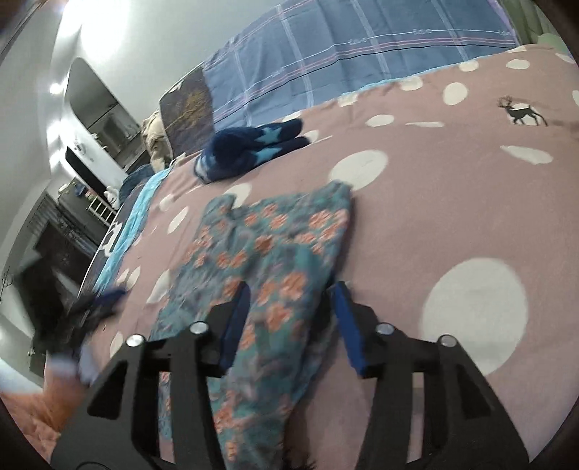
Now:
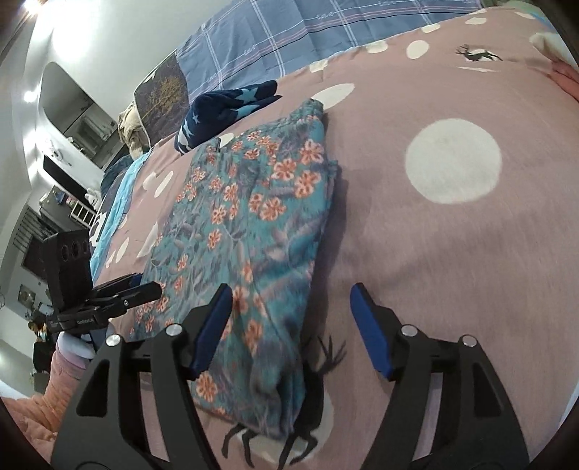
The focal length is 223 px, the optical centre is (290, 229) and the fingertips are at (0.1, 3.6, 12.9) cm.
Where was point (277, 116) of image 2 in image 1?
[297, 187]
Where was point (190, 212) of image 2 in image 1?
[195, 284]
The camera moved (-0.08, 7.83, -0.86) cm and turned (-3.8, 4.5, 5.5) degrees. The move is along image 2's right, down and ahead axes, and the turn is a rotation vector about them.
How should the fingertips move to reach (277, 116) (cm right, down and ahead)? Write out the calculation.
Same point in image 1: (297, 187)
Lens distortion: too large to triangulate
Estimated depth ~ 27.3 cm
Right of the camera ~ -1.8 cm
Down from the camera ~ -15.1 cm
Offset = (right, down, depth) - fingertips = (-1.8, -15.1, 27.3) - (0.1, 3.6, 12.9) = (-1.9, -18.7, 14.4) cm
If I closed now, would that point be between the fingertips? no
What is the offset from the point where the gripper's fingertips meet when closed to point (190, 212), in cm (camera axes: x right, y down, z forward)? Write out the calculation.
Same point in image 1: (195, 284)
Lens distortion: too large to triangulate
Estimated depth ~ 22.8 cm
Right of the camera ~ -11.0 cm
Down from the camera ~ -1.8 cm
Offset = (right, down, depth) - fingertips = (-11.0, -1.8, 22.8) - (0.1, 3.6, 12.9) = (-11.1, -5.4, 9.9) cm
If I closed now, would that point be between the fingertips? no
